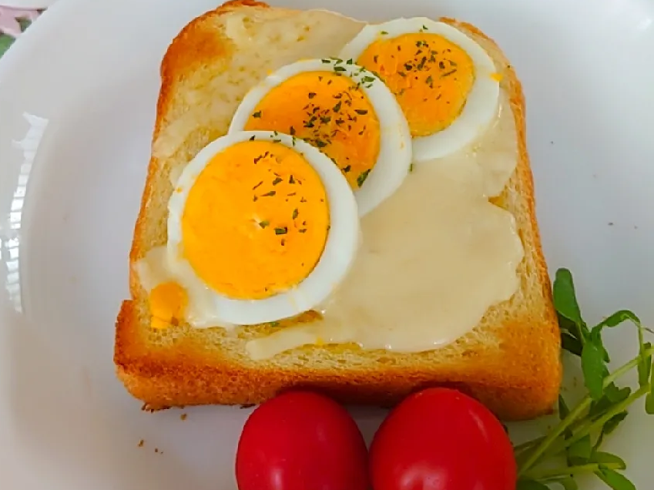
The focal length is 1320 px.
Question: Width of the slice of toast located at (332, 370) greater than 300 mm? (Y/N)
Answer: N

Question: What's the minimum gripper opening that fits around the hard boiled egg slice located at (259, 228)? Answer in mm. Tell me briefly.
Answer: Around 47 mm, I'd say.

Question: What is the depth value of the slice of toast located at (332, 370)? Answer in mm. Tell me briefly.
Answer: Close to 324 mm.

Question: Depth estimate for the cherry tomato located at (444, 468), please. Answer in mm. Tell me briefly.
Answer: Roughly 290 mm from the viewpoint.

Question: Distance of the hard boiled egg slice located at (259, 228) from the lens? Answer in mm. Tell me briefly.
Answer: About 320 mm.

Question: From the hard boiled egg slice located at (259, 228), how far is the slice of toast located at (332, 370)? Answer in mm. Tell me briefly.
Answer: 40 mm or so.

